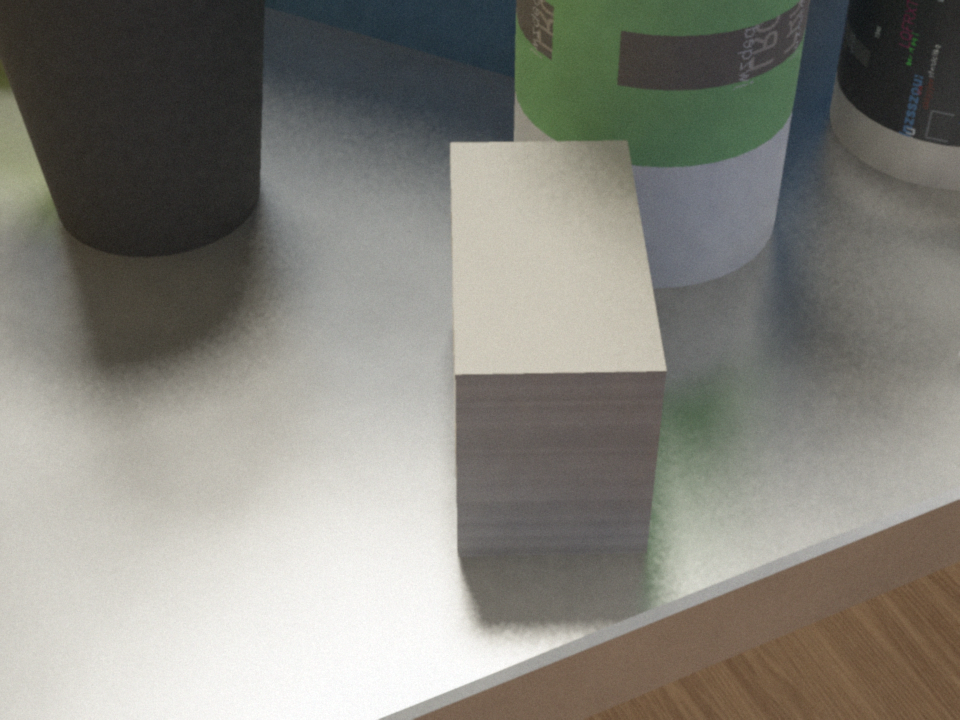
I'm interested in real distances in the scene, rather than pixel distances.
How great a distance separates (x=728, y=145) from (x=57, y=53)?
0.170m

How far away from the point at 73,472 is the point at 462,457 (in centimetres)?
10.3

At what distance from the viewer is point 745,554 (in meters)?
0.359

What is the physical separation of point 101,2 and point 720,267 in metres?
0.176

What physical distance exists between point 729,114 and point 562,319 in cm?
9.4

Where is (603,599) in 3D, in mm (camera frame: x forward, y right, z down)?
(349, 27, 53)

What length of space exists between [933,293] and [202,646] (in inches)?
8.63

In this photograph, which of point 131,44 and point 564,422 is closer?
point 564,422

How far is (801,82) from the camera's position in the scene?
508 millimetres

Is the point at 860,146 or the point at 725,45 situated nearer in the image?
the point at 725,45

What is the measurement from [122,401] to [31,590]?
0.062 metres

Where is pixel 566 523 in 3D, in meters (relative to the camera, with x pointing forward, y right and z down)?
(0.351, 0.019, 0.037)

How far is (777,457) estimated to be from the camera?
1.252 feet

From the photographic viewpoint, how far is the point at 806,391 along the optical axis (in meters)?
0.399

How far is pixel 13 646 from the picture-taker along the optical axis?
1.112 ft

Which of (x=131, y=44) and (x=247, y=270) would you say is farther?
(x=247, y=270)

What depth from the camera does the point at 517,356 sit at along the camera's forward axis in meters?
0.325

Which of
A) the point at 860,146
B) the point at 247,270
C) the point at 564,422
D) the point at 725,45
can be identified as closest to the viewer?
the point at 564,422

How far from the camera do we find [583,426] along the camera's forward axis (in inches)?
13.05

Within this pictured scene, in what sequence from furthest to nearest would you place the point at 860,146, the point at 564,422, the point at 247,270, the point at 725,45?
the point at 860,146, the point at 247,270, the point at 725,45, the point at 564,422

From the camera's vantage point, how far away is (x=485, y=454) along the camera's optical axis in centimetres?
33.6

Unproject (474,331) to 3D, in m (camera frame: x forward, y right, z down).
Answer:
(0.330, -0.001, -0.006)

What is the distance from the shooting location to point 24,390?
15.71 inches
